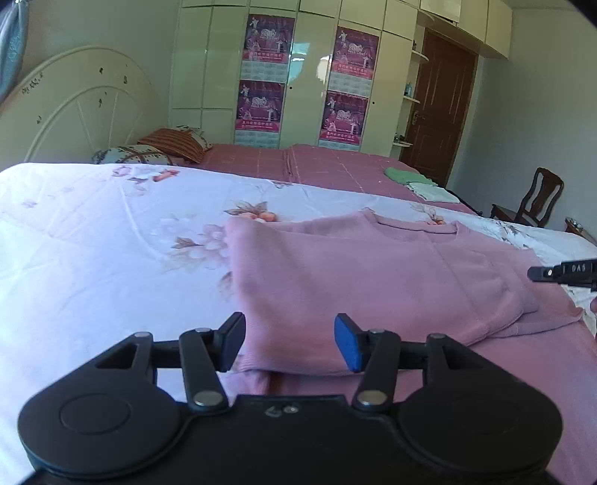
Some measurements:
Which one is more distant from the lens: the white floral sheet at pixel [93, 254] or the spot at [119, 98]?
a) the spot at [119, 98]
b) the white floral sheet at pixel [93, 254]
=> a
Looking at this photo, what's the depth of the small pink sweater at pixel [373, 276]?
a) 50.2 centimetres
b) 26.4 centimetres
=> b
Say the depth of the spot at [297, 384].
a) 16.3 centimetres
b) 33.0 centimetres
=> a
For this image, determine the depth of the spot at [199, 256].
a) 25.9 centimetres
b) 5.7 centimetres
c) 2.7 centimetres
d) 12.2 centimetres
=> a
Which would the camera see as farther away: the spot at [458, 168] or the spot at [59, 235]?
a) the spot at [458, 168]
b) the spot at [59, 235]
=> a
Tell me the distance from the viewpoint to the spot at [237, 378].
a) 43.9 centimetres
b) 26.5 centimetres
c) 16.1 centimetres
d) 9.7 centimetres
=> c
